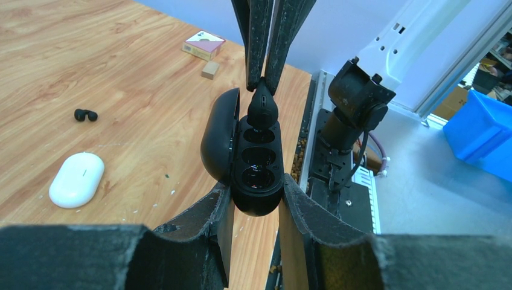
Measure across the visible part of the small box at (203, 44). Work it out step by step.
Actual size ≈ 6.9 cm
Endpoints: (188, 38), (218, 51)
Size in pixels = √((218 − 188)² + (51 − 38)²) = 33 px
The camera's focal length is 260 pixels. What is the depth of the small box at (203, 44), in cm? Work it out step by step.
Depth = focal length × actual size ÷ size in pixels = 260 × 6.9 ÷ 33 = 54.4 cm
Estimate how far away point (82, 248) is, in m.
0.033
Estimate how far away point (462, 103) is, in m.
1.583
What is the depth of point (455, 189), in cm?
50.4
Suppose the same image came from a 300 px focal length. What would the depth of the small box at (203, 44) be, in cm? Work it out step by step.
Depth = focal length × actual size ÷ size in pixels = 300 × 6.9 ÷ 33 = 62.7 cm
